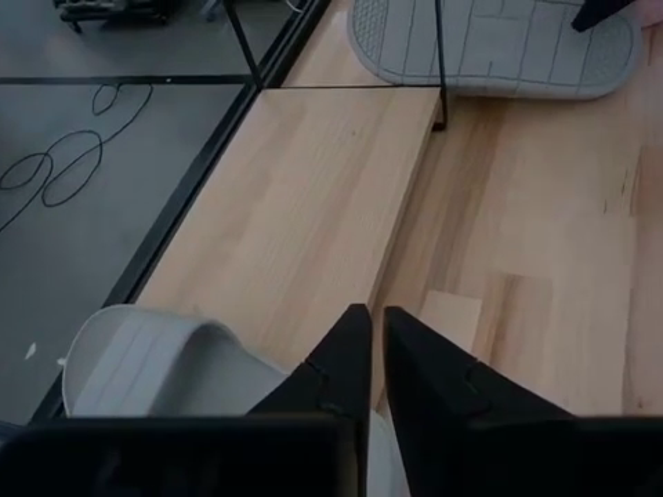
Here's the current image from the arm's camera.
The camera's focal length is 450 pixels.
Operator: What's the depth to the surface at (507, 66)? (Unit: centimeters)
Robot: 40.1
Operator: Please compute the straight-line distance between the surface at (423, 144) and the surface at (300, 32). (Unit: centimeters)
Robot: 31.8
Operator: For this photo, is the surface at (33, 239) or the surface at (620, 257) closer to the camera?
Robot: surface at (620, 257)
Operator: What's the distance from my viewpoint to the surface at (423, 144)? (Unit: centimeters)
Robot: 39.5
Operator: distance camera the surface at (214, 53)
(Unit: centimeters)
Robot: 245.3
